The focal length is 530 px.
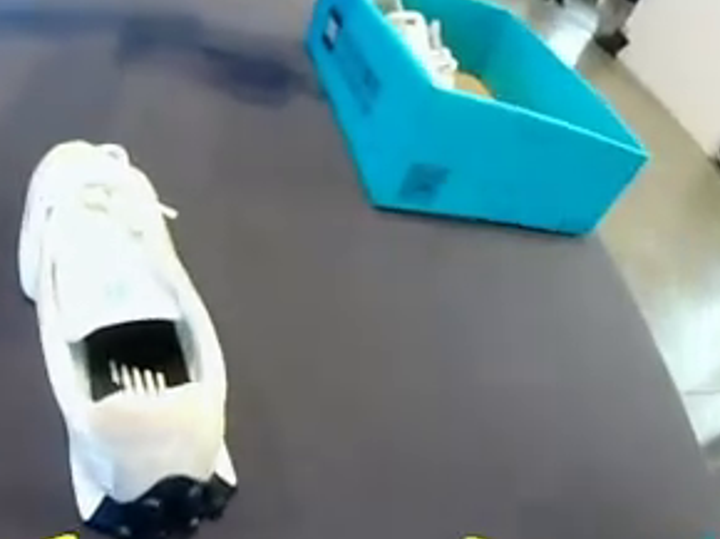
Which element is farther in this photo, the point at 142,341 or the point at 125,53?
the point at 125,53

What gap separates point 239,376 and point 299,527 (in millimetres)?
109

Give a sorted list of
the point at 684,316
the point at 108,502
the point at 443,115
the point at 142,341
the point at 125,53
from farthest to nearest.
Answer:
1. the point at 684,316
2. the point at 125,53
3. the point at 443,115
4. the point at 142,341
5. the point at 108,502

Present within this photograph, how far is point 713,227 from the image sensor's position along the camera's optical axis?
329.7 cm

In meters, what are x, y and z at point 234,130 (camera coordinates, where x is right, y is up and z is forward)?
(-0.124, 0.147, 0.518)

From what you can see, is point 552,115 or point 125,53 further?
point 552,115

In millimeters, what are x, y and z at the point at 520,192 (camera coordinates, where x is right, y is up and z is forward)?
(168, 84, 528)

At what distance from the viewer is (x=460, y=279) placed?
1.568 feet

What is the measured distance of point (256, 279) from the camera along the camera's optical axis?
39.7cm

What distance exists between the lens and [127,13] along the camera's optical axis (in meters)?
0.654

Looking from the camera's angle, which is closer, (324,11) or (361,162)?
(361,162)

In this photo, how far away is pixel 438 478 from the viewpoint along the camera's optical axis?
33.8cm

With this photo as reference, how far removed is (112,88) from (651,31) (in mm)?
6381

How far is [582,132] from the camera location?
47.9 centimetres

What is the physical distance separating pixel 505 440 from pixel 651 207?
10.219 feet

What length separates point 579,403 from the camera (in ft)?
1.426

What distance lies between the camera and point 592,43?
5507 mm

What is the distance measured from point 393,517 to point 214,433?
15.4cm

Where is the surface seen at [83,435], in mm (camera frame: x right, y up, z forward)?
(-122, -71, 199)

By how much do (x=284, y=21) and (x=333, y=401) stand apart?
641mm

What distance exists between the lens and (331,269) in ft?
1.409

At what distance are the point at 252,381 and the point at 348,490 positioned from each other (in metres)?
0.097

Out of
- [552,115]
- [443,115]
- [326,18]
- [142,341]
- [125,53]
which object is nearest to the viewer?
[142,341]
